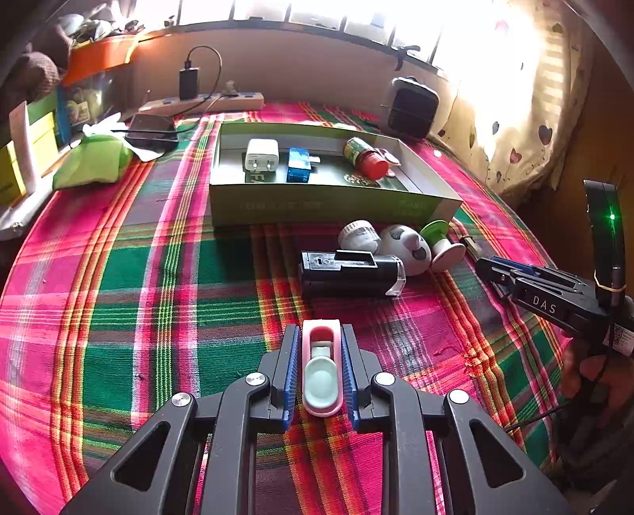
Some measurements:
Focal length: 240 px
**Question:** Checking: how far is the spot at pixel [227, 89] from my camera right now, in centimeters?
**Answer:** 37

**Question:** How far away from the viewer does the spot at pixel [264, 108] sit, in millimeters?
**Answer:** 409

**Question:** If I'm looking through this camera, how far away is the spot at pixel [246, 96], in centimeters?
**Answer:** 38

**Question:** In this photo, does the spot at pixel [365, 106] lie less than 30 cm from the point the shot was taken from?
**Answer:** no

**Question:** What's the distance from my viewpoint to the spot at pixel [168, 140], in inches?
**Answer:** 9

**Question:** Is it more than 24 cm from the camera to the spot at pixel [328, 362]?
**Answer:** no

